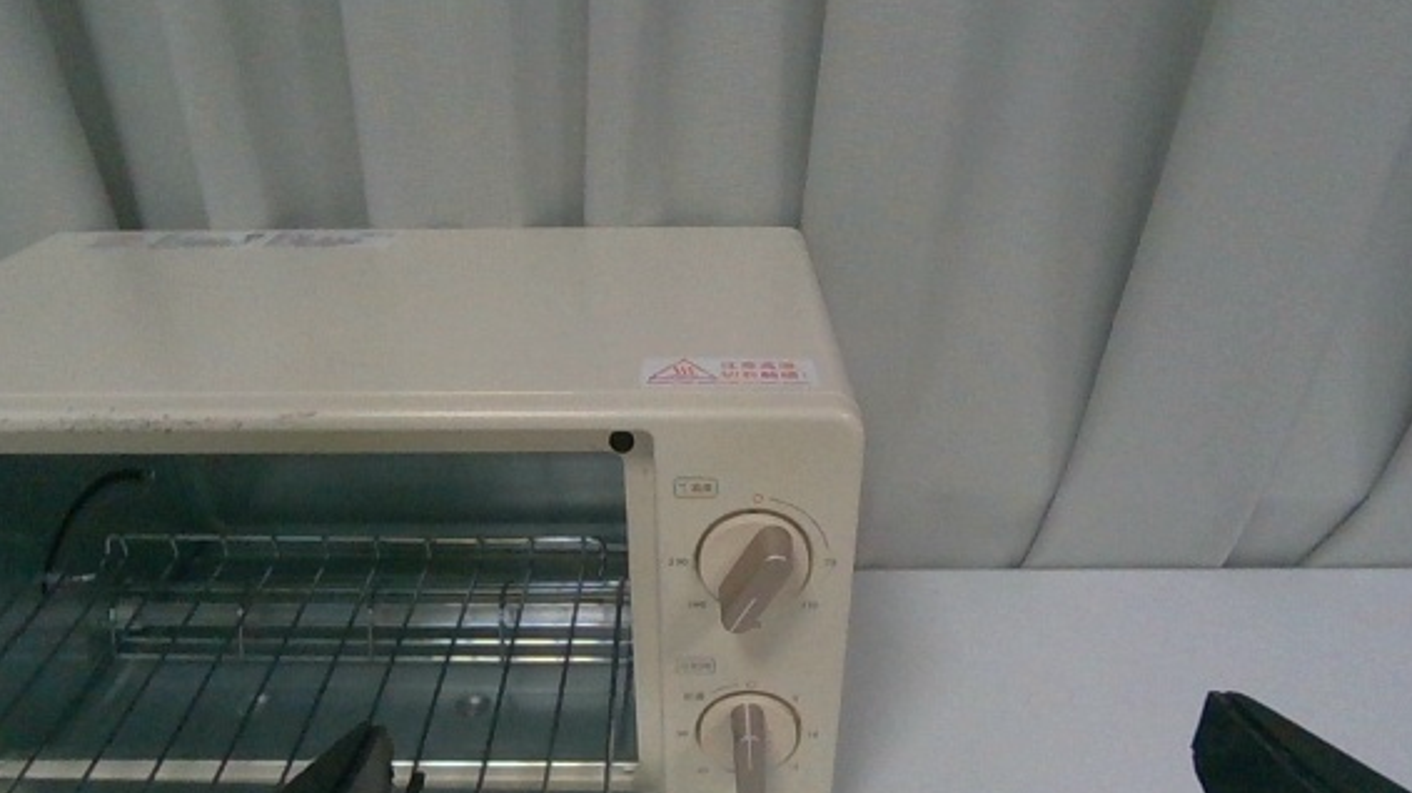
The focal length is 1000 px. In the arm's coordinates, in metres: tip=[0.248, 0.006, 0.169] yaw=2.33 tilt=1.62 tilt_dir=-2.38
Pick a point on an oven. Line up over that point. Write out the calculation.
Oven: at (233, 495)
Going straight down, the gripper lands: below the picture
Gap right in the picture ≈ -0.229 m
Gap up in the picture ≈ 0.355 m
Picture right, in the arm's axes = (cos(yaw), sin(yaw)) = (cos(2.33), sin(2.33)) = (-0.688, 0.725)
Picture up, in the arm's axes = (-sin(yaw), cos(yaw)) = (-0.725, -0.688)
Move = gap right · picture right + gap up · picture up = -0.229 · (-0.688, 0.725) + 0.355 · (-0.725, -0.688) = (-0.100, -0.410) m
Target = tip + move = (0.248, 0.006) + (-0.100, -0.410) = (0.148, -0.404) m
Length of the move = √((-0.100)² + (-0.410)²) = 0.422 m
Lined up to begin with (within 0.02 m)? 0.422 ≥ 0.02, so no
